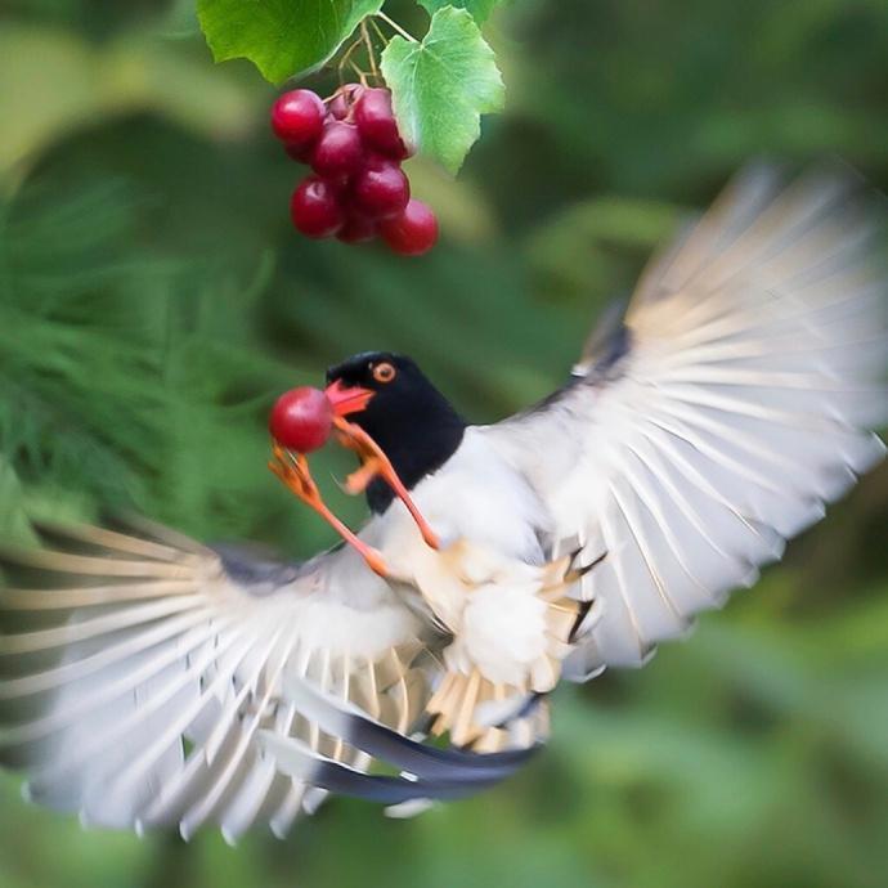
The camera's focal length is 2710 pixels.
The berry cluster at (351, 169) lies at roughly 1.017 m from the camera.
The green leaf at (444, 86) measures 0.039 m across.
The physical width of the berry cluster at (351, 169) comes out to 0.050 m.
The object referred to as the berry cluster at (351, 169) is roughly 0.075 m long.
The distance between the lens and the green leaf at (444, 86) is 0.928 m.
